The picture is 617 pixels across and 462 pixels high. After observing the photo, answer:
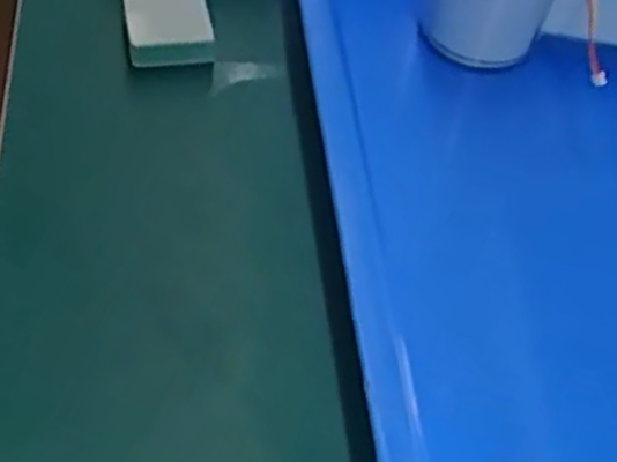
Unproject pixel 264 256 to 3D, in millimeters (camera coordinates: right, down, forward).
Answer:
(-18, 11, 361)

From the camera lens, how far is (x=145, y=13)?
1.342ft

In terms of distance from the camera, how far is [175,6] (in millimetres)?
412

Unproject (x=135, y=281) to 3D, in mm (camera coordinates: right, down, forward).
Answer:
(-69, 21, 353)

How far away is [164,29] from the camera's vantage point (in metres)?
0.40

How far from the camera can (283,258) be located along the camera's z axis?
1.182 ft

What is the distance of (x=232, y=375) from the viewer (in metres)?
0.32

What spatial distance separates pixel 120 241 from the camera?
0.38m

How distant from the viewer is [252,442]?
1.016 ft

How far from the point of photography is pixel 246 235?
367 millimetres

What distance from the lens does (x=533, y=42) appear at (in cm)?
42.3

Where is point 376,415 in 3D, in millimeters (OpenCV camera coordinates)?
(22, 60, 283)
